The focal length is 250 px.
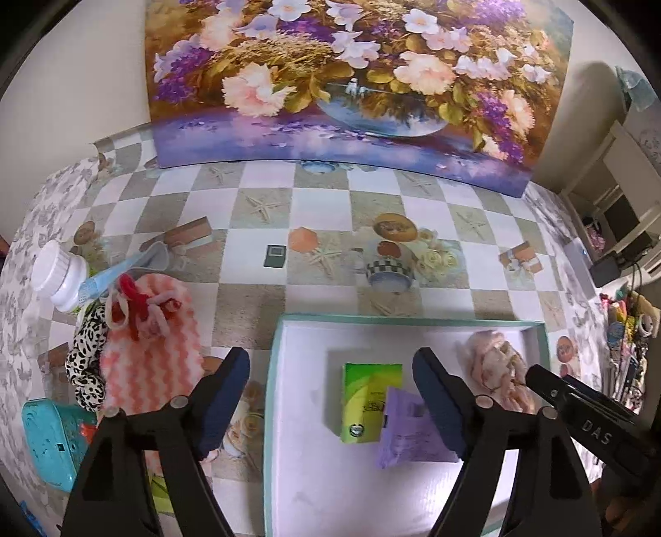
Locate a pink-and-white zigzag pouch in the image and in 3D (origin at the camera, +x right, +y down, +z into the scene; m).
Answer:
[144,363], at (-0.144, 0.062, 0.153)

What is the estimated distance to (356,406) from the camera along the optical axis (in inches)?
6.80

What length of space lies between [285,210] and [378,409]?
0.719 ft

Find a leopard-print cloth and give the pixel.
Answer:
(84,363)

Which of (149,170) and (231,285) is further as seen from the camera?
(149,170)

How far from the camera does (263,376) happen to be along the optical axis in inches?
7.89

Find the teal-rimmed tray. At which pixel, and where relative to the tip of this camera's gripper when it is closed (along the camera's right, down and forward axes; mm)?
(272, 371), offset (-42, 31, 49)

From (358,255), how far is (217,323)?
15.2cm

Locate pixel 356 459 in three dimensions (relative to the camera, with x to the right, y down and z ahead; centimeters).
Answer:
(2.3, 14.7, 17.6)

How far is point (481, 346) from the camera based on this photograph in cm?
21.2

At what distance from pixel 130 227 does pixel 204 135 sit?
15.2 centimetres

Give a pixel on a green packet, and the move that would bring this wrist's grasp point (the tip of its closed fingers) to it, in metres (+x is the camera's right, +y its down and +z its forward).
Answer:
[367,396], offset (0.029, 0.050, 0.046)

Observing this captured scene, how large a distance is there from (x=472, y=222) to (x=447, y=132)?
0.419 feet

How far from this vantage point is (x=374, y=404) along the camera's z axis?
0.174 metres

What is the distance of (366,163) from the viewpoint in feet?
1.017

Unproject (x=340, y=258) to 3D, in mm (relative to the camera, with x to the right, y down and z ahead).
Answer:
(11, -25, 252)

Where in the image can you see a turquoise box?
(49, 442)

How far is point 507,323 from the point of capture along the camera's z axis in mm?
215

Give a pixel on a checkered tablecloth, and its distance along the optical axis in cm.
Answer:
(257, 301), 22.6 cm

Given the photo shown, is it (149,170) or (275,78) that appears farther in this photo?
(149,170)

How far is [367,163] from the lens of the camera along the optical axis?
1.017 feet

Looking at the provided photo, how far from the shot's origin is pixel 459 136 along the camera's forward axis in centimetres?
27.1
